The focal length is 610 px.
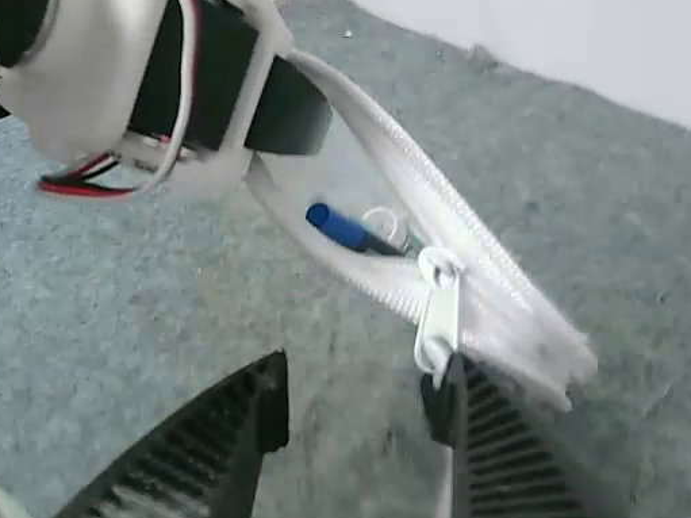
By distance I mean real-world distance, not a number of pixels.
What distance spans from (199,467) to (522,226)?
31.4cm

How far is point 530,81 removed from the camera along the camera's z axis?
1.595 ft

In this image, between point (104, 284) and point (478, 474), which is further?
point (104, 284)

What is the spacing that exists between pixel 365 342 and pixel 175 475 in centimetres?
24.2

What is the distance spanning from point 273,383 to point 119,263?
0.966 ft

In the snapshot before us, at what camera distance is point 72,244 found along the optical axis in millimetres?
399

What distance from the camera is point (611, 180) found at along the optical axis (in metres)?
0.396

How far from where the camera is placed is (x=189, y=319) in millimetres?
351

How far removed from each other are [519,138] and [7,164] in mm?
382

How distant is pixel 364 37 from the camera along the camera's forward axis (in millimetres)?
555

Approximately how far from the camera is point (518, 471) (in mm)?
95

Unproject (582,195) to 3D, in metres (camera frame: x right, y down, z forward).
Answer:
(0.150, -0.040, 0.389)

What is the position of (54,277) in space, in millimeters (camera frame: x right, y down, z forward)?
(-182, 12, 382)

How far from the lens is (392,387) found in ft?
1.022

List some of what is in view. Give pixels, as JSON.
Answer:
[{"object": "blue pen", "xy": [337, 226]}, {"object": "pouch", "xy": [510, 314]}]

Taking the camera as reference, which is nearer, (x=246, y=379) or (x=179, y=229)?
(x=246, y=379)

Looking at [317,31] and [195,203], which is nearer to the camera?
[195,203]

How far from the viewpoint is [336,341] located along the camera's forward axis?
0.332 metres
